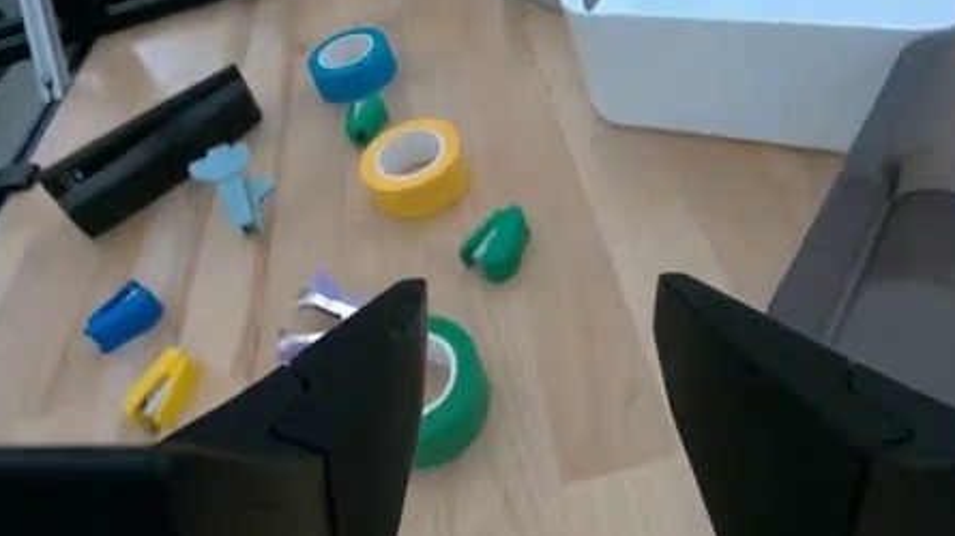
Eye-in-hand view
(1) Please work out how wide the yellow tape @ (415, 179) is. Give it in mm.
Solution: Something like 58 millimeters.
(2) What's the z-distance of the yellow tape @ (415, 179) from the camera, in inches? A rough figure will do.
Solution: The camera is 15 inches from the yellow tape @ (415, 179).
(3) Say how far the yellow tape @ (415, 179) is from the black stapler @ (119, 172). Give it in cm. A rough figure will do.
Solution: Just about 21 centimeters.
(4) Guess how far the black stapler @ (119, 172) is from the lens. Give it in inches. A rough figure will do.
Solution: I'd estimate 18 inches.
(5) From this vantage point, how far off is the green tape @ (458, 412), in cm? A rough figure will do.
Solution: Approximately 28 centimeters.
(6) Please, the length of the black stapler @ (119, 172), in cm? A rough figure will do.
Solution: Around 14 centimeters long.
